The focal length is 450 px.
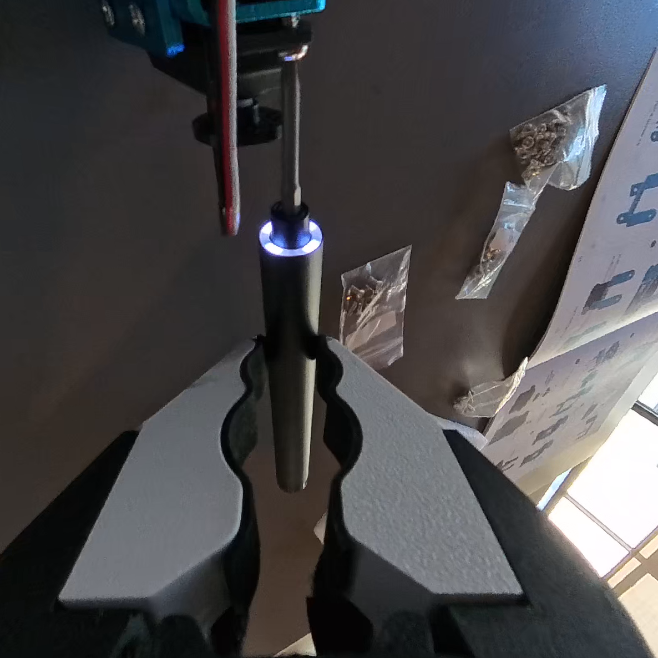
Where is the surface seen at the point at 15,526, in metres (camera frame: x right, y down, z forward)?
(-0.128, 0.081, 0.164)

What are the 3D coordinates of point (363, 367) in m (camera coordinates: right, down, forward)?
(0.008, 0.011, 0.117)

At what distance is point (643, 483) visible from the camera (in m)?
3.695

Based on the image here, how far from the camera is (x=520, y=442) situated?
1.501ft

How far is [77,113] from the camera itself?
11.7 cm

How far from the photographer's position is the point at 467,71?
0.600ft

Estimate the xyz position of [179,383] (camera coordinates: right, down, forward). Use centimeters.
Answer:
(-6.2, 2.4, 17.7)

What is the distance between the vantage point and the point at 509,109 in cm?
20.5

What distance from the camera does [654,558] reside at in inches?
146.57

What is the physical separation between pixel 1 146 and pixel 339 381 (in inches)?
3.98

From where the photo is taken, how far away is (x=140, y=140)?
128 mm

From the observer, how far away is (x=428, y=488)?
0.259ft

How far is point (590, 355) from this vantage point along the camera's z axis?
0.417 meters
